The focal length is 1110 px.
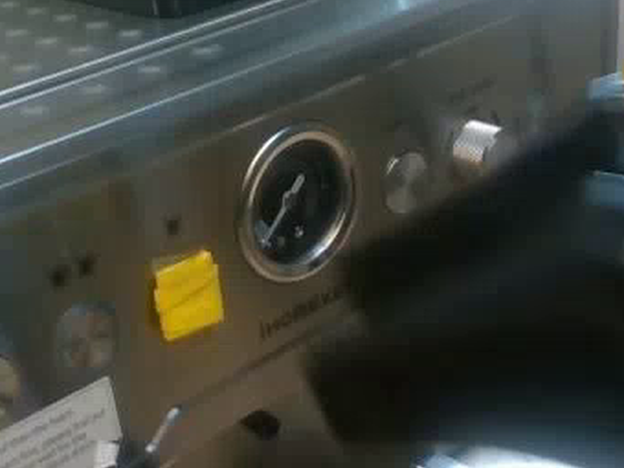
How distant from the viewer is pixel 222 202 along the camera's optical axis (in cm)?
29.2

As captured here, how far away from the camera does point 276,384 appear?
1.059 ft

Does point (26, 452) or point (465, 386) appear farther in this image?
point (26, 452)

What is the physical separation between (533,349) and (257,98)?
0.120m

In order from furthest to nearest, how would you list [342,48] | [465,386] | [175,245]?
[342,48], [175,245], [465,386]

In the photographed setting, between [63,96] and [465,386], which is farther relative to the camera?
[63,96]

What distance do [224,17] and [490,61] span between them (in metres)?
0.087

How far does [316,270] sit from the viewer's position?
324 millimetres

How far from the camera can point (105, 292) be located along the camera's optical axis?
271 mm

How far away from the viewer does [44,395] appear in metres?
0.266

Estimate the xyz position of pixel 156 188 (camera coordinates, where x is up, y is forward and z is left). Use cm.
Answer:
(1.1, 27.6, 3.8)

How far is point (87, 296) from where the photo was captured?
26.8cm

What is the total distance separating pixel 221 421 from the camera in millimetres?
310

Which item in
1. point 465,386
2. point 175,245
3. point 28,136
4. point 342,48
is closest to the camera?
point 465,386

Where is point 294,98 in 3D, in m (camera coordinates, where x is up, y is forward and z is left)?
(0.036, 0.304, 0.005)

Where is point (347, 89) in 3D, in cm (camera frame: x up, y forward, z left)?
(4.0, 31.6, -1.0)

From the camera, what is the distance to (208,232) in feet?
0.952

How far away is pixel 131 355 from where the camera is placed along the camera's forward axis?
0.923 ft

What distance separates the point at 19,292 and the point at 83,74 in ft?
0.235

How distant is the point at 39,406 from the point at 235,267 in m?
0.066

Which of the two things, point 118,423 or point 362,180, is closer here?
point 118,423

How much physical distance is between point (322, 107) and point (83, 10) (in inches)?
4.67

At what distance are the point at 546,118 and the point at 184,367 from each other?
16.0cm
